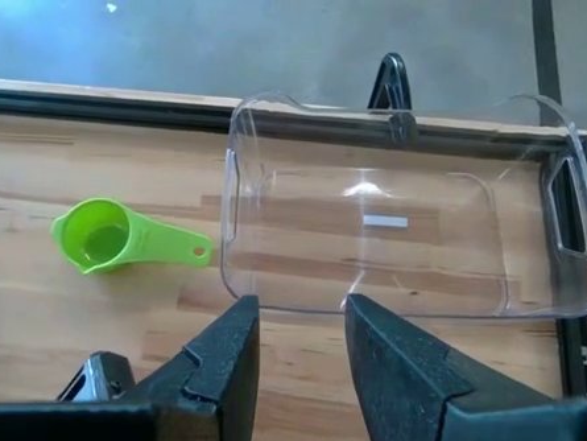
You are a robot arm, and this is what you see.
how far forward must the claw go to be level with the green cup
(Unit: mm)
283
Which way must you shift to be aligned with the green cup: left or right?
left
